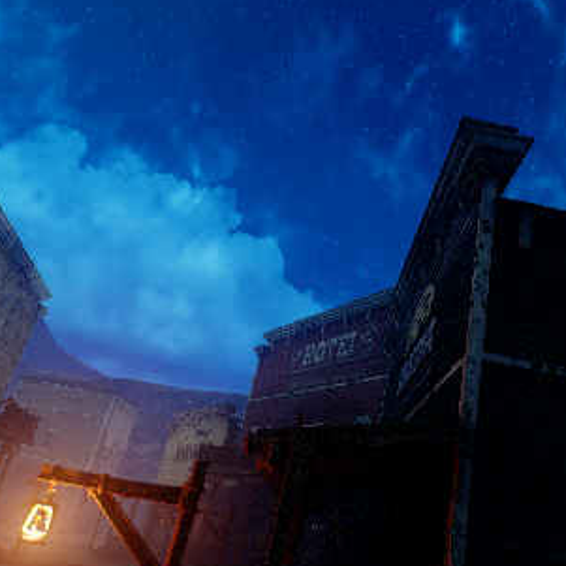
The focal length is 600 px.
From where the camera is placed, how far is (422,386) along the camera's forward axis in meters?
10.5

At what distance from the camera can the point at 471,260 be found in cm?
804

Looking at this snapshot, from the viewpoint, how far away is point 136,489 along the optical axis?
7.14 metres

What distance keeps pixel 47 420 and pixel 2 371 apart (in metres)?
23.0

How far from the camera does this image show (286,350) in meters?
34.1

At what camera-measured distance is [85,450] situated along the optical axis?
185 feet

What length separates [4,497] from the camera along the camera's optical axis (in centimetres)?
5539

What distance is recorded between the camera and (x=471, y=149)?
26.1 ft

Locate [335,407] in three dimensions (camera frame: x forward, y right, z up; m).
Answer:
(27.47, 2.65, -5.45)

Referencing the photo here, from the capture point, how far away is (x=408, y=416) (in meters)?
11.2

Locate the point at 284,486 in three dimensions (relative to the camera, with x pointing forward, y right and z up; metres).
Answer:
(6.52, 0.10, -2.07)

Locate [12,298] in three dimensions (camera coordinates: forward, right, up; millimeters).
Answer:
(33793, -13049, -530)

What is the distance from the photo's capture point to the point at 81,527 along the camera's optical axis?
58.0m
